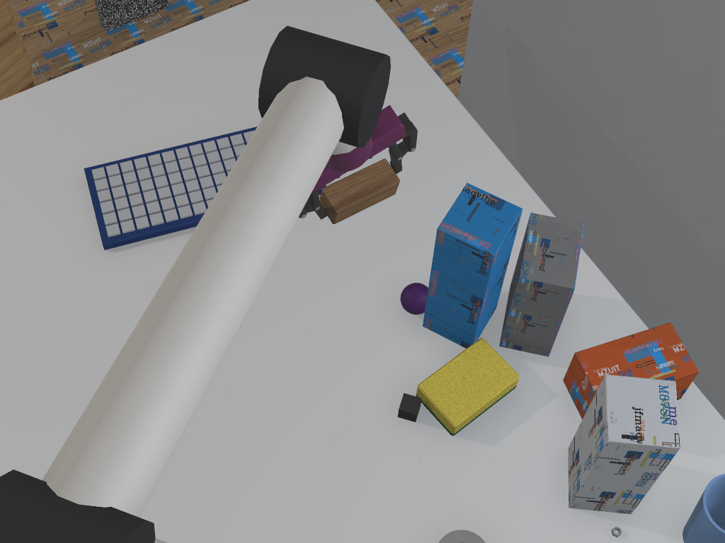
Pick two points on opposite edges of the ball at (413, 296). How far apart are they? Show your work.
Real size ~ 3.7 cm
Edge pixels: (411, 313), (415, 283)
Apparent size = sqrt((415 - 411)**2 + (313 - 283)**2) = 30 px
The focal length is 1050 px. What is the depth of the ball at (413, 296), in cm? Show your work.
Depth = focal length * real size / apparent size = 1050 * 3.7 / 30 = 129.5 cm
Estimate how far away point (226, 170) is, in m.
1.411
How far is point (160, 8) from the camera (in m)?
2.769
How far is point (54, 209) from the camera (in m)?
1.390
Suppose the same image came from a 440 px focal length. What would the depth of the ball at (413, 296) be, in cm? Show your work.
Depth = focal length * real size / apparent size = 440 * 3.7 / 30 = 54.3 cm
